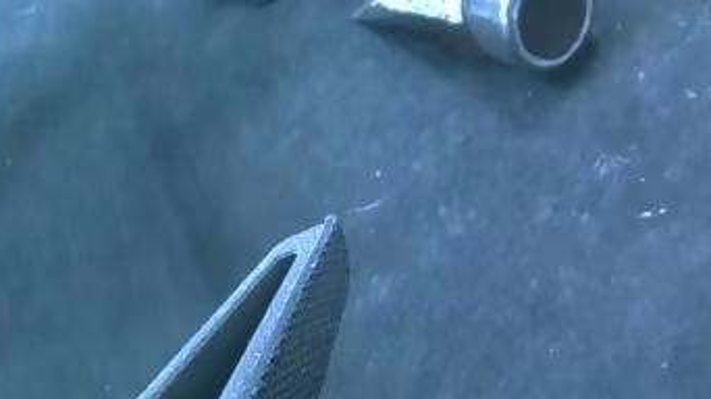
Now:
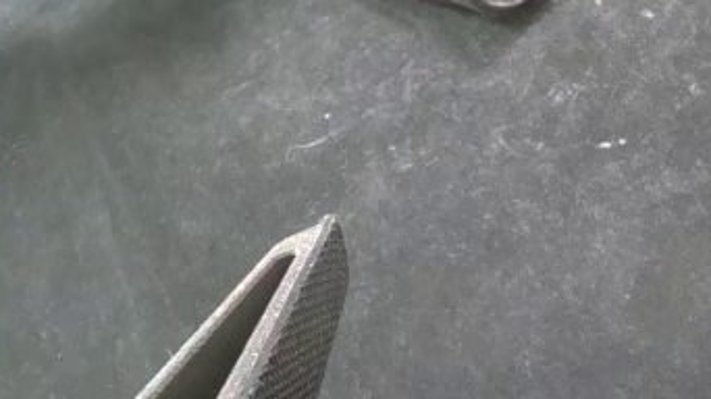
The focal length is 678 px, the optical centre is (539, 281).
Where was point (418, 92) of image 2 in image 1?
[462, 146]
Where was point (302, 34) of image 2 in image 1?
[345, 76]
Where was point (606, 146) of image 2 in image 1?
[646, 215]
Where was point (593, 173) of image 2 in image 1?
[633, 241]
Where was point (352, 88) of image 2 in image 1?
[396, 136]
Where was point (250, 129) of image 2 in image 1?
[297, 175]
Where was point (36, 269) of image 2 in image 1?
[89, 302]
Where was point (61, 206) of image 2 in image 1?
[113, 242]
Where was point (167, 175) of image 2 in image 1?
[216, 216]
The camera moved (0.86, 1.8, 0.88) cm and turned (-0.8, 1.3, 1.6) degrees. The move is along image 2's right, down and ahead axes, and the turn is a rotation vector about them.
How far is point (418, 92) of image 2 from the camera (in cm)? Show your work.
In image 1: (462, 146)
Lens distortion: small
Corrected for the turn = (462, 146) rotated by (0.8, -1.3, -1.6) degrees = (442, 138)
Shift in y = 138 - 92 = 46 px
Pixels from centre = 138 - 281 = -143 px
Depth = (focal length * move down - pixels from centre * move ahead) / shift = (678 * 1.8 - (-143) * 0.88) / 46 = (1220.4 - (-125.84)) / 46 = 1346.24 / 46 = 29.3 cm
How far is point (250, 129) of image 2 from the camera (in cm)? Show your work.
In image 1: (297, 175)
Lens distortion: small
Corrected for the turn = (297, 175) rotated by (0.8, -1.3, -1.6) degrees = (276, 171)
Shift in y = 171 - 129 = 42 px
Pixels from centre = 171 - 281 = -110 px
Depth = (focal length * move down - pixels from centre * move ahead) / shift = (678 * 1.8 - (-110) * 0.88) / 42 = (1220.4 - (-96.8)) / 42 = 1317.2 / 42 = 31.4 cm
